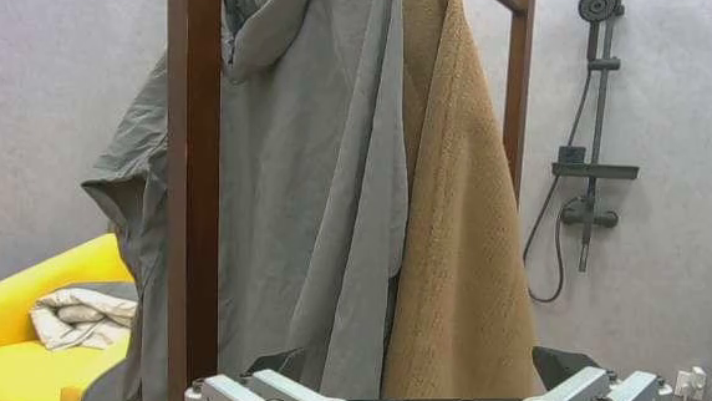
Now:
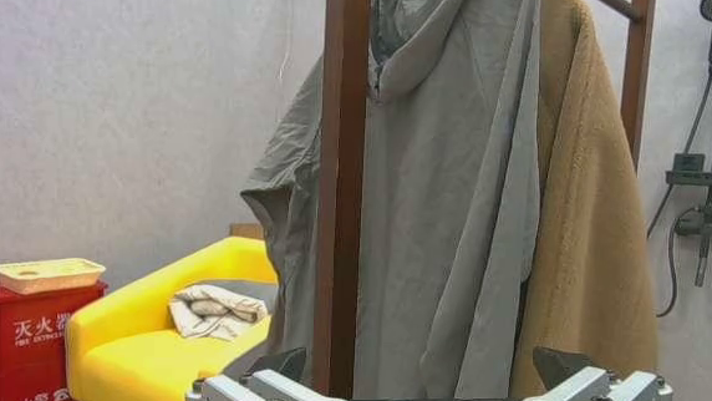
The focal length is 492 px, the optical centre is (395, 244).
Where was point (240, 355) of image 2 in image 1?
[113, 365]
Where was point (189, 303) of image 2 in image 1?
[56, 310]
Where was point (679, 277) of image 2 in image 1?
[564, 263]
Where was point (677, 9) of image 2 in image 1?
[559, 8]
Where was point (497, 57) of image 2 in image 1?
[358, 30]
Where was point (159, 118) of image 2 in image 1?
[12, 100]
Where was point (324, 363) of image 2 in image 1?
[180, 376]
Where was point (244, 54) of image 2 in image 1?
[119, 31]
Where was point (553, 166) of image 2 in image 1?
[422, 151]
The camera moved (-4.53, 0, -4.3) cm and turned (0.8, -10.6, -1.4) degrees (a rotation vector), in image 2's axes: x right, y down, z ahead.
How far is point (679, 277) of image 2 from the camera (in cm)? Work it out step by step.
Match in image 1: (564, 263)
Lens distortion: small
Without the rotation = (564, 263) rotated by (-0.8, 10.6, 1.4) degrees = (674, 278)
Disparity in x = 674 - 679 = -5 px, too small to triangulate
Depth ≈ 173.2 cm
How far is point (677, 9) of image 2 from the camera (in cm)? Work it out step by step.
Match in image 1: (559, 8)
Lens distortion: small
Without the rotation = (559, 8) rotated by (-0.8, 10.6, 1.4) degrees = (673, 2)
Disparity in y = 2 - 9 = -7 px, too small to triangulate
Depth ≈ 169.0 cm
